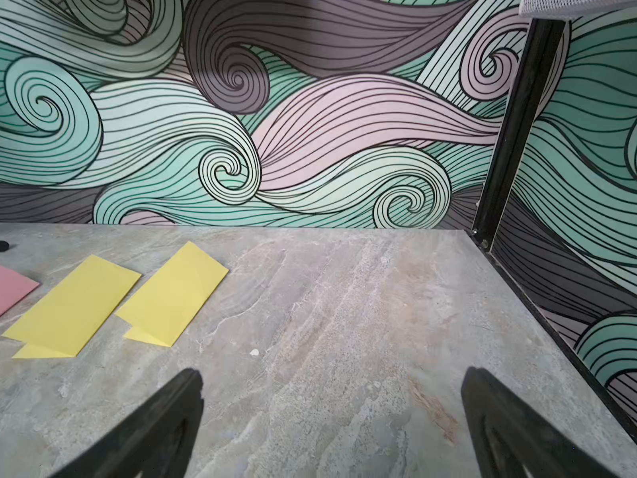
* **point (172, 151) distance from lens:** 0.50 metres
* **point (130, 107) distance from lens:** 0.47 metres
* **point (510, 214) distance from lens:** 0.40 metres
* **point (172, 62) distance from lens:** 0.44 metres
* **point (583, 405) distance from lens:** 0.23 metres
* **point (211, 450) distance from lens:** 0.21 metres
